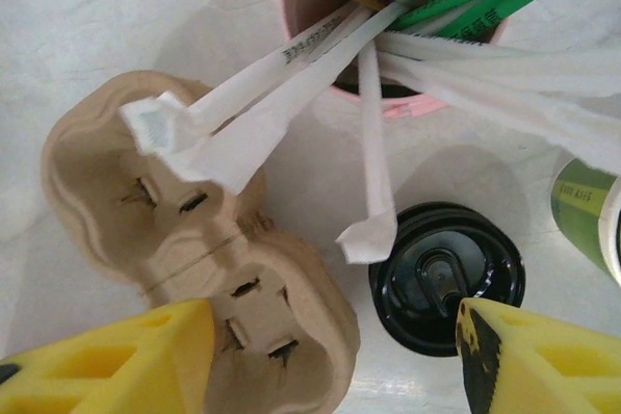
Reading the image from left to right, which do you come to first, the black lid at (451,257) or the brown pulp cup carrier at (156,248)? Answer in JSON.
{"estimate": "the brown pulp cup carrier"}
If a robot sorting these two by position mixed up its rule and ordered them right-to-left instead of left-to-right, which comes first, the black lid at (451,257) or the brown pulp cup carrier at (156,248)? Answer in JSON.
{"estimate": "the black lid"}
